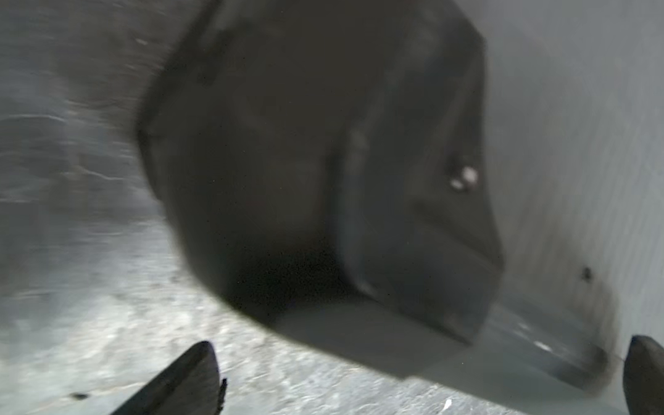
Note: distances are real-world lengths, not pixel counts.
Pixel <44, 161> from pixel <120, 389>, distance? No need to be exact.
7 cm

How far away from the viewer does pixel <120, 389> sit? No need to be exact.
15 cm

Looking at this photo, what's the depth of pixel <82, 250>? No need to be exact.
14 cm

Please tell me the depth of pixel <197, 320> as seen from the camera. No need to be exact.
16 cm

